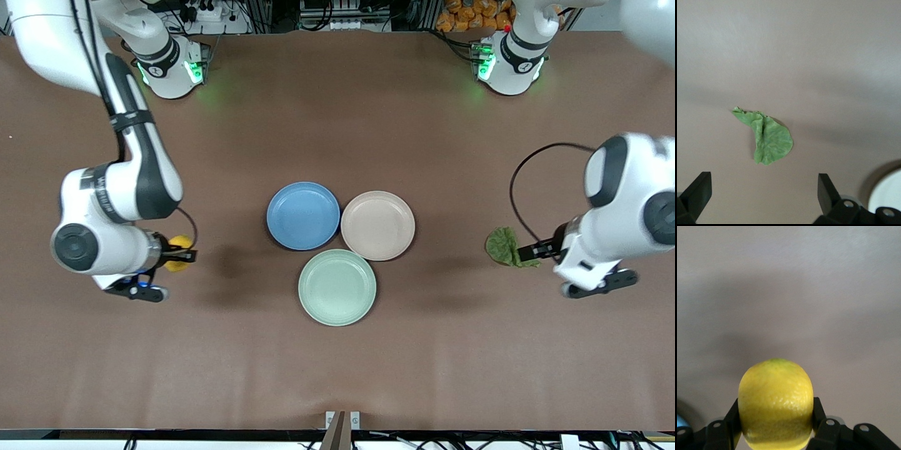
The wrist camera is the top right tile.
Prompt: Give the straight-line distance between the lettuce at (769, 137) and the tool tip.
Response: approximately 8.8 inches

